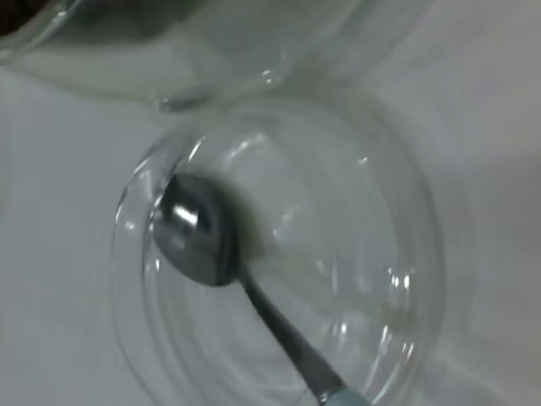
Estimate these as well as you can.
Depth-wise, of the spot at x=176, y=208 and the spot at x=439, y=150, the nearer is the spot at x=439, y=150.
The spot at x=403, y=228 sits 202 millimetres from the camera.
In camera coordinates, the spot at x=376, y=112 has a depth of 207 millimetres.
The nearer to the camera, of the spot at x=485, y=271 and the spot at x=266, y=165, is the spot at x=485, y=271.
